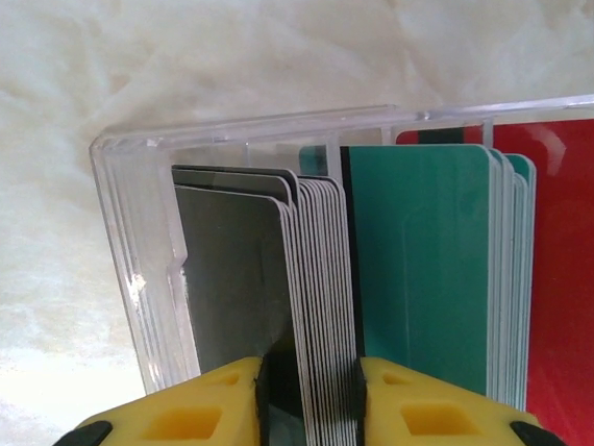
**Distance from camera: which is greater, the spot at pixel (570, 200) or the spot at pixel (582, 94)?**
The spot at pixel (582, 94) is deeper.

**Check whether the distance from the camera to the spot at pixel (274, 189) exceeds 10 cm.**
No

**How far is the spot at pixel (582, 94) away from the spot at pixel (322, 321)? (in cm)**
Around 15.8 cm, point to point.

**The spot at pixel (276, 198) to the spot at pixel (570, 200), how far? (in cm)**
I get 6.6 cm.

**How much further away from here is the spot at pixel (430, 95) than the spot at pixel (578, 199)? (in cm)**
5.5 cm behind.

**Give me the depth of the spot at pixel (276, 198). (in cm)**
I'd estimate 7.9 cm.

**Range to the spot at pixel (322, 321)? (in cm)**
8.1 cm.

